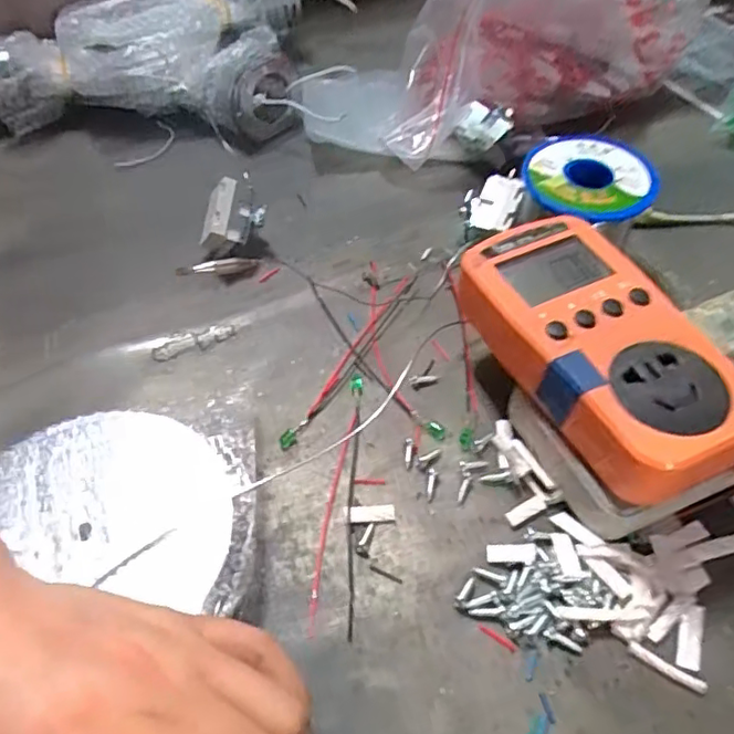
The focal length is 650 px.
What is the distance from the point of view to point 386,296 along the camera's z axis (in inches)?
14.39

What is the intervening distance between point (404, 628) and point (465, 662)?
2.6 cm

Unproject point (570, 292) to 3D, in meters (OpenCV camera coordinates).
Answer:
(0.085, -0.032, 0.277)

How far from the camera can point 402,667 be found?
0.830ft

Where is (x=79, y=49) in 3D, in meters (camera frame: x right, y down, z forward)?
(-0.197, -0.217, 0.425)

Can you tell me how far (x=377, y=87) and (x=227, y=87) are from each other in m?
0.11

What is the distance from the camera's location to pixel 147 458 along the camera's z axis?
284mm

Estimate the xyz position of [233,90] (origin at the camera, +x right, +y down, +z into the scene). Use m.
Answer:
(-0.091, -0.188, 0.430)

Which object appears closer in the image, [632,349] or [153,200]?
[632,349]

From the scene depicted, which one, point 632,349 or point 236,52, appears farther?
point 236,52

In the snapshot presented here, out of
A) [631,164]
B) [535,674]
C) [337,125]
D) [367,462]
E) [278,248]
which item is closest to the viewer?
[535,674]

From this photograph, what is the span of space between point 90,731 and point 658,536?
22.2 centimetres

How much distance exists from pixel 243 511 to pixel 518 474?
0.12 metres

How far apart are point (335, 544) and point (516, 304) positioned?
12.7cm

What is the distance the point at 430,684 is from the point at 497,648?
29mm

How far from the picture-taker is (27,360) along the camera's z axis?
0.34 m

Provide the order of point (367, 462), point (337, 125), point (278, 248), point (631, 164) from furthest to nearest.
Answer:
1. point (337, 125)
2. point (278, 248)
3. point (631, 164)
4. point (367, 462)

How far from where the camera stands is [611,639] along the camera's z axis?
0.851ft

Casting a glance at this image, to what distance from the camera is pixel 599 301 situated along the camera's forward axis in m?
0.27

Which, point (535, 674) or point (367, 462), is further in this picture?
point (367, 462)

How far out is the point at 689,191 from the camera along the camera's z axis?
16.55 inches

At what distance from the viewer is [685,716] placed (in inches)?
9.68

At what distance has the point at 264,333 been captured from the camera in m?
0.35
